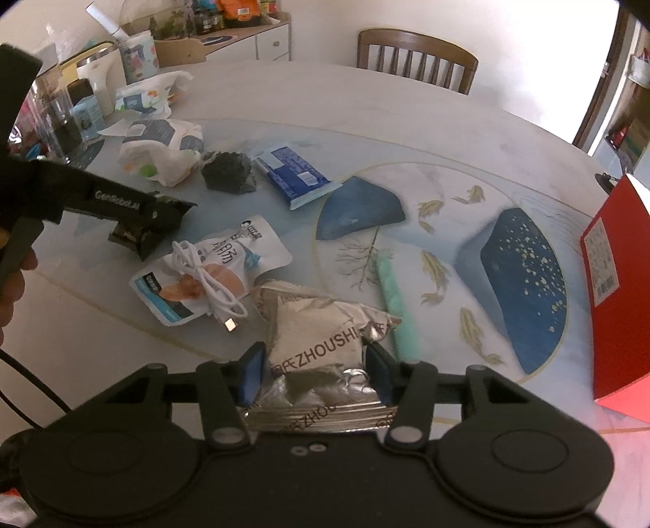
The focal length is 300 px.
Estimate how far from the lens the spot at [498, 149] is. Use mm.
352 millimeters.
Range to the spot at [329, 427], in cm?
11.5 centimeters.
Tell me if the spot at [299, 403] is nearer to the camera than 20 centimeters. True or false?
True.
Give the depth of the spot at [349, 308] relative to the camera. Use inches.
5.5 inches.
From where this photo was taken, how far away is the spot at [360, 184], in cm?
28.0 centimeters.
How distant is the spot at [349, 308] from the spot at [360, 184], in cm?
17.8 centimeters.
